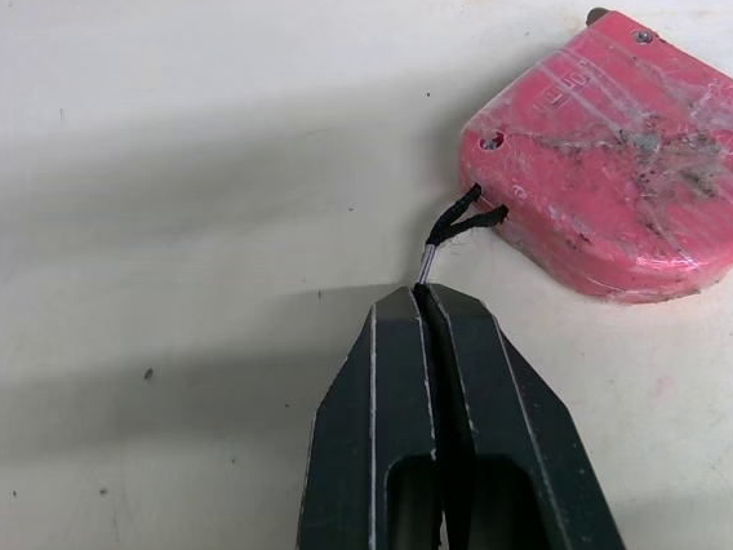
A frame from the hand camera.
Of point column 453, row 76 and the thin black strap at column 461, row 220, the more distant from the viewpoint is point column 453, row 76.
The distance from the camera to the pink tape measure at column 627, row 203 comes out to 10 cm.
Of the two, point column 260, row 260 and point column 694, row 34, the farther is point column 694, row 34.
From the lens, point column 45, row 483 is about 10 cm away.
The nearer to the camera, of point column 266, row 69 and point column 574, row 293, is point column 574, row 293.
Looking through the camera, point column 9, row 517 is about 9 cm away.
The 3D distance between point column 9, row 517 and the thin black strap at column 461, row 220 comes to 11 cm.
